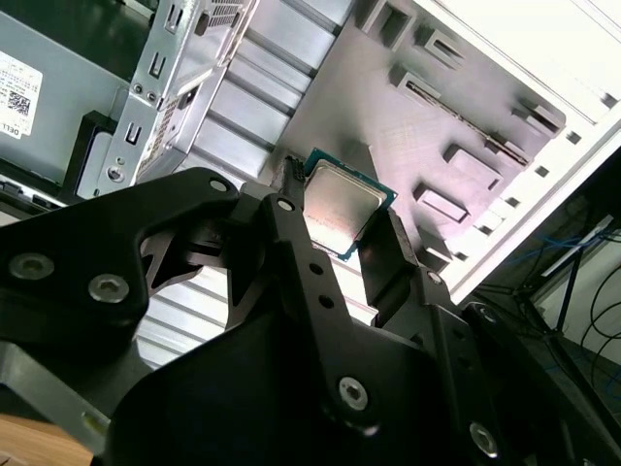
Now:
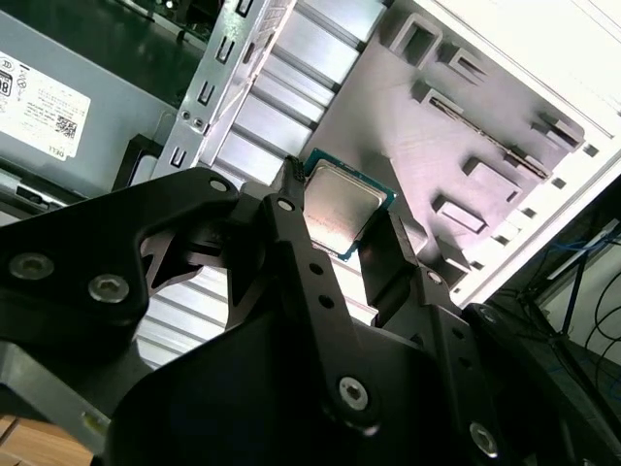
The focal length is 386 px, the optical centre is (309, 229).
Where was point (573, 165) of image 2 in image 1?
[556, 152]
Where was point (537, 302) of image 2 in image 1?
[532, 299]
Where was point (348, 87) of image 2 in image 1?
[325, 73]
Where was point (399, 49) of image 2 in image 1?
[373, 31]
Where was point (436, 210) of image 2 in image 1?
[416, 198]
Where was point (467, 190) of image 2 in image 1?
[448, 178]
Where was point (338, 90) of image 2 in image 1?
[314, 76]
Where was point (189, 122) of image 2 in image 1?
[142, 96]
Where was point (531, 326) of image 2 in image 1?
[526, 324]
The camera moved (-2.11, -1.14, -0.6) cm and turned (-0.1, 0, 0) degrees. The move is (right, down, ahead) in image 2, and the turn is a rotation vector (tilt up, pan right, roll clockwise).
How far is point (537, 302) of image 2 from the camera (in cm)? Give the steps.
In image 1: (532, 299)
Lens distortion: small
Without the rotation = (532, 299) rotated by (0.1, 0, 0) degrees = (532, 298)
Disparity in x = 532 − 537 = -5 px, too small to triangulate
Depth by eye ≈ 138.2 cm
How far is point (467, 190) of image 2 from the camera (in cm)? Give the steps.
In image 1: (448, 178)
Lens distortion: small
Without the rotation = (448, 178) rotated by (0.1, 0, 0) degrees = (448, 177)
Disparity in x = 448 − 467 = -19 px
Pixels from centre = 448 − 309 = 139 px
Depth = (focal length × move right − pixels from centre × move ahead) / disparity = (386 × (-2.11) − 139 × (-0.6)) / (-19) = (-814.46 − (-83.4)) / (-19) = -731.06 / (-19) = 38.5 cm
